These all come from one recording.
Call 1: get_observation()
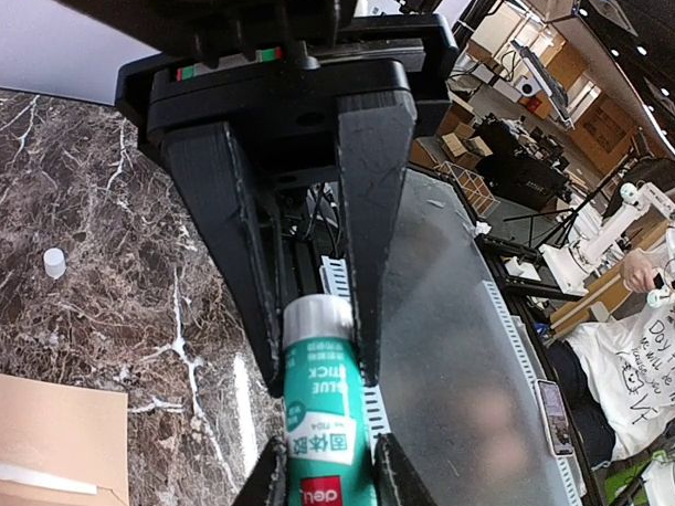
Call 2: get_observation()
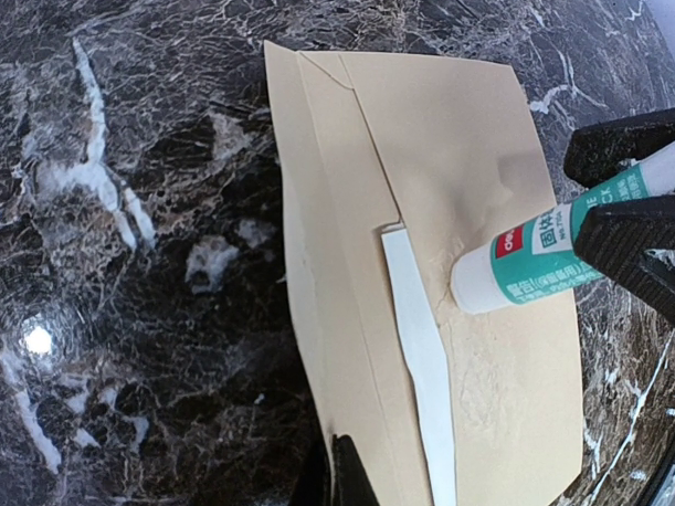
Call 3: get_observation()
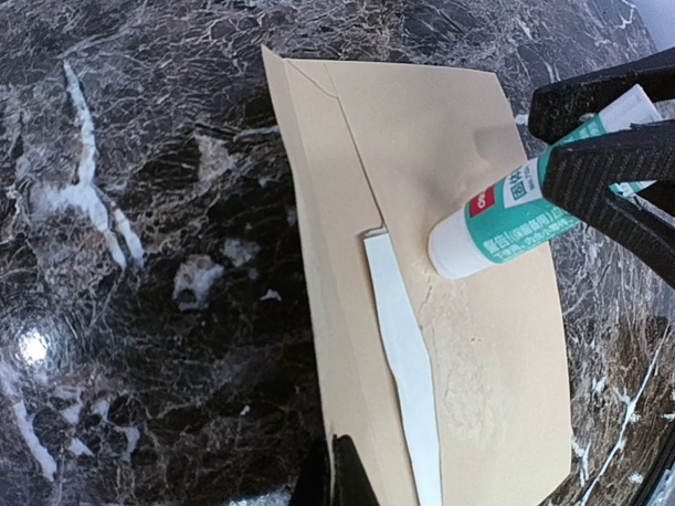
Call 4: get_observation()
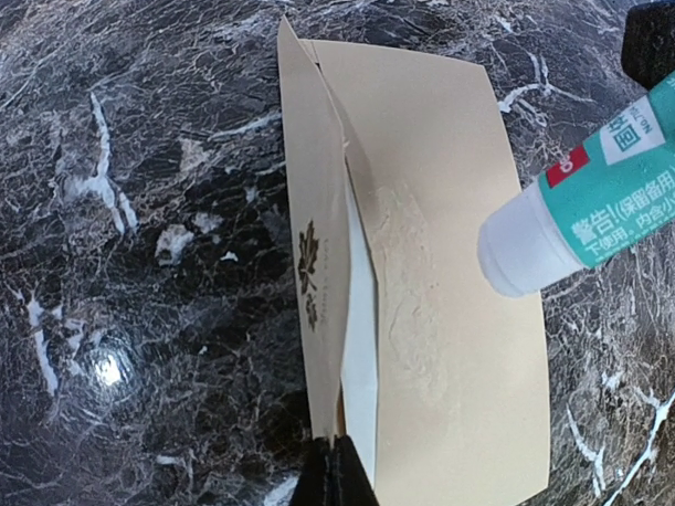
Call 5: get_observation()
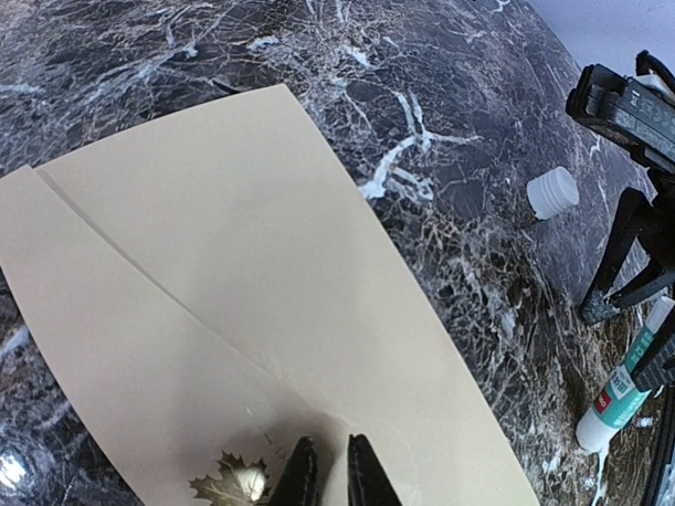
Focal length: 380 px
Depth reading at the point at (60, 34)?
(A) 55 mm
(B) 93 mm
B
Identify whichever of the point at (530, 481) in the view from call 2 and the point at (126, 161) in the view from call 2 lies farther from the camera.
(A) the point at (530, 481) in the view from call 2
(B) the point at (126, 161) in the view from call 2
A
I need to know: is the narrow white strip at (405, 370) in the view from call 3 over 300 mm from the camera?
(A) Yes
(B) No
B
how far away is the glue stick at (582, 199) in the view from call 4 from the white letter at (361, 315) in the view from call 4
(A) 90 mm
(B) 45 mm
A
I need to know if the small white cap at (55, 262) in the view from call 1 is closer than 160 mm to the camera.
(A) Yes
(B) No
B
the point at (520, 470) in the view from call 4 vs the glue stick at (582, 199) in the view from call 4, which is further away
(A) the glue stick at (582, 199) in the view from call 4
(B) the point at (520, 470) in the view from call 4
B
